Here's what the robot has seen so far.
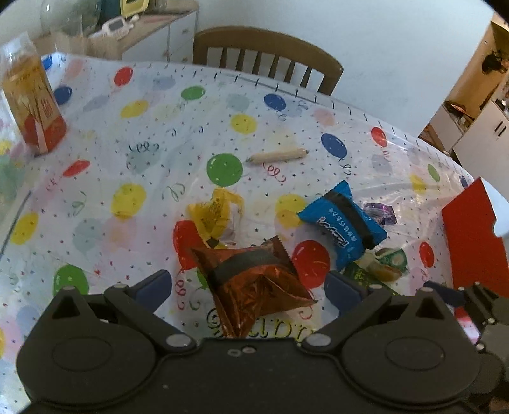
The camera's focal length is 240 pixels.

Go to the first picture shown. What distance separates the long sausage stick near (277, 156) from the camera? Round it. 29 centimeters
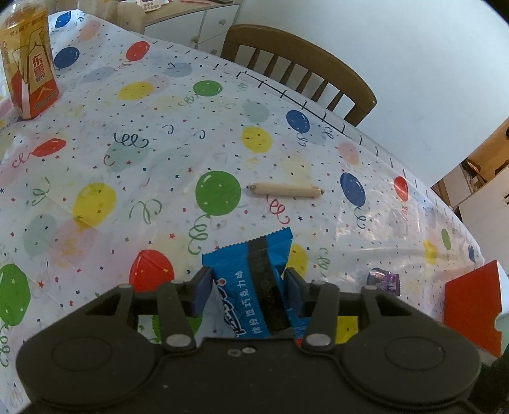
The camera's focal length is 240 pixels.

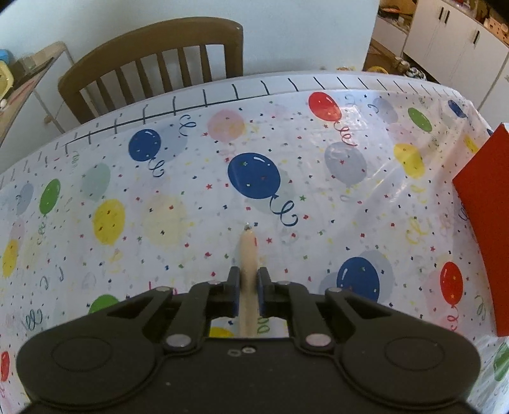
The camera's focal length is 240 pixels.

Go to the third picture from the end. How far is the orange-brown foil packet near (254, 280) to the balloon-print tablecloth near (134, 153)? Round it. 22 centimeters
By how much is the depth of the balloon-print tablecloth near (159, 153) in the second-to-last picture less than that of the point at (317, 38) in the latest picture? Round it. 55 centimeters
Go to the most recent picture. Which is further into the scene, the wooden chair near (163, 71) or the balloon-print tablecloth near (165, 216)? the wooden chair
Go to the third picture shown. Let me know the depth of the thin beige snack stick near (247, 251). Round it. 17 centimeters
